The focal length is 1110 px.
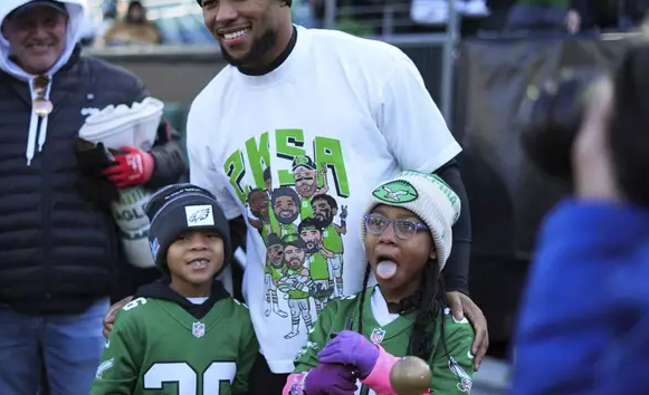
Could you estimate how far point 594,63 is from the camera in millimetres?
6519

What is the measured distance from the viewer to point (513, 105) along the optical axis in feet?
22.4

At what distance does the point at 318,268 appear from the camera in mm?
3189

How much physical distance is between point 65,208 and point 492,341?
3798 mm

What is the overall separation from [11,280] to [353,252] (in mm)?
1504

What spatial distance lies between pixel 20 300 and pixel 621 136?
10.5ft

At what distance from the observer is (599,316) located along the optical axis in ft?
4.16

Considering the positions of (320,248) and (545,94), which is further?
(320,248)

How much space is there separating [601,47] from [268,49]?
148 inches

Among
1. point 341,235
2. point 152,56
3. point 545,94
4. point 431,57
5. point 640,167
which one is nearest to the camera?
point 640,167

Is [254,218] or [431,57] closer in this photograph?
[254,218]

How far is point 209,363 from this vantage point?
3.41 meters

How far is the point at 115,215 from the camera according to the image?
13.8 feet

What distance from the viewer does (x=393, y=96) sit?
3.16m

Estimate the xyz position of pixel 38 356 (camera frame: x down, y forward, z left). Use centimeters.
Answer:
(60, 421, 108)

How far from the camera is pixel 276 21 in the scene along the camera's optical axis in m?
3.20

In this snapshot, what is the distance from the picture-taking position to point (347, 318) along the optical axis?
10.1 ft

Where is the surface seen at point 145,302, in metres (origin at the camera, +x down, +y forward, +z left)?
(0.33, 3.48, 0.56)

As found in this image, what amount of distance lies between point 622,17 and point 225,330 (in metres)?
5.50

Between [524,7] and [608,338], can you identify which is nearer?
[608,338]

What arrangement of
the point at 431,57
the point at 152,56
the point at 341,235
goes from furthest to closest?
the point at 152,56
the point at 431,57
the point at 341,235

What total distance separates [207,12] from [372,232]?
824 mm

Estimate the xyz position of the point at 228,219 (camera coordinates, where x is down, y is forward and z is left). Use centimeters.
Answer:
(7, 359, 31)
